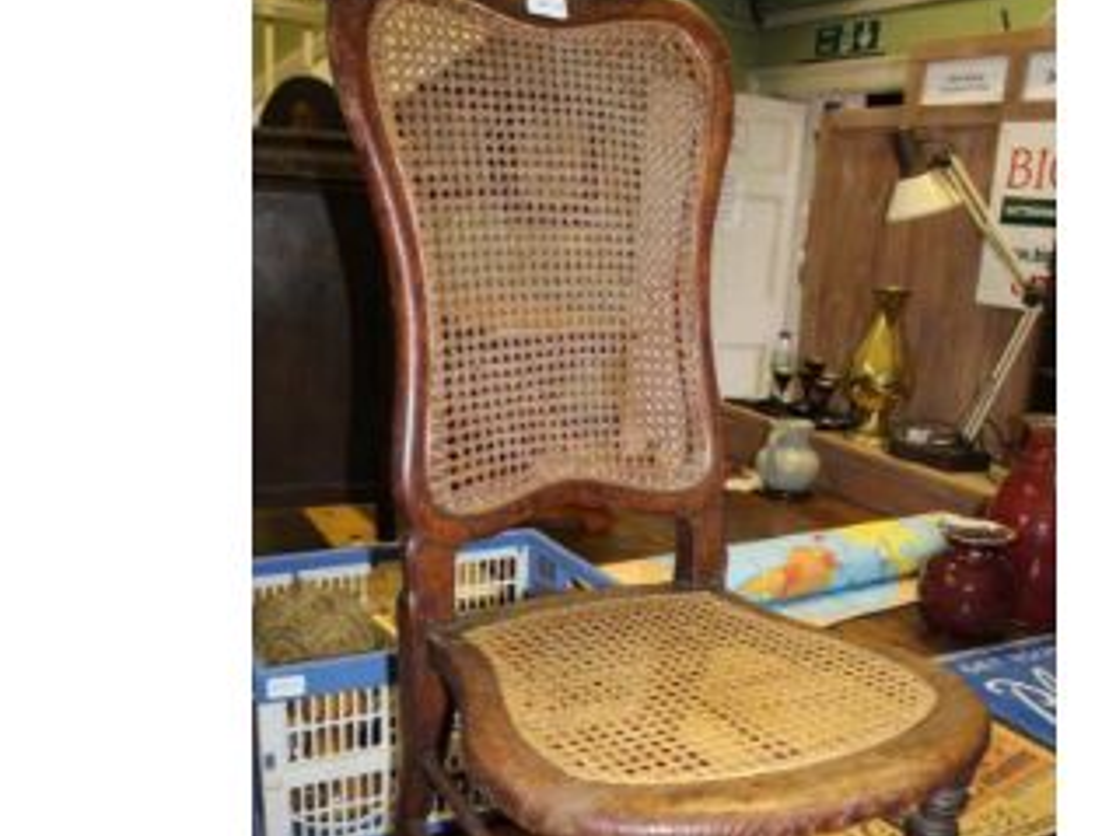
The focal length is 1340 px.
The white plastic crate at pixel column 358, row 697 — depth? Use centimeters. Roughly 142.7 cm from the viewpoint.
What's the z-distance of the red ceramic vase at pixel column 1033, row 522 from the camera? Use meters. It's 2.002 m away.
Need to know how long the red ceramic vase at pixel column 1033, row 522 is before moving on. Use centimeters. Around 31.6 cm long.
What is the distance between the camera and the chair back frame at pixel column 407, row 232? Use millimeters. Estimated at 1219 mm.
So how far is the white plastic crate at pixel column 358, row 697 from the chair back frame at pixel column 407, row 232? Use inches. About 19.6 in apart.
